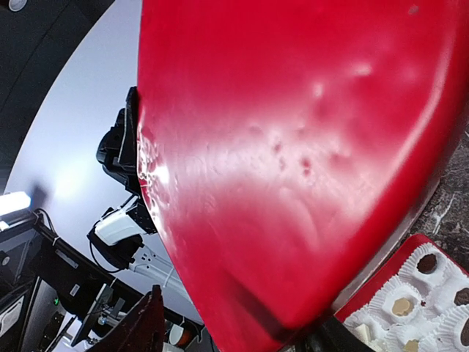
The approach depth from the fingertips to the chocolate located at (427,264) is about 4.3 inches.
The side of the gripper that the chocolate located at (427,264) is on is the right.
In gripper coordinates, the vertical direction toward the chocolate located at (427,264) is down.
